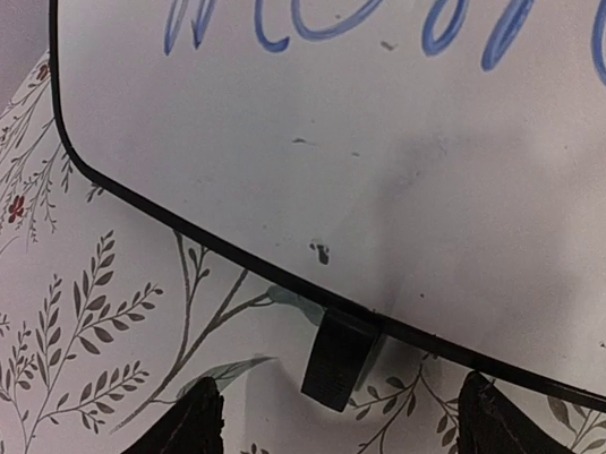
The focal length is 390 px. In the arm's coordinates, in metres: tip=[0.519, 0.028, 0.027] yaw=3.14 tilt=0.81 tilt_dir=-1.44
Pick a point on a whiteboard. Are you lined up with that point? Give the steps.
Whiteboard: pixel (432, 123)
Going straight down, the gripper lands at: (340, 396)
Offset right in the image ≈ 0.025 m
Offset up in the image ≈ 0.053 m
Image right, in the arm's axes = (cos(yaw), sin(yaw)) = (cos(3.14), sin(3.14)) = (-1.000, 0.002)
Image up, in the arm's axes = (-sin(yaw), cos(yaw)) = (-0.002, -1.000)
Move = offset right · image right + offset up · image up = 0.025 · (-1.000, 0.002) + 0.053 · (-0.002, -1.000) = (-0.025, -0.053) m
New position = tip + move = (0.519, 0.028) + (-0.025, -0.053) = (0.494, -0.025) m
Length of the move = √((-0.025)² + (-0.053)²) = 0.059 m
Lined up (within 0.02 m)? 0.059 ≥ 0.02, so no
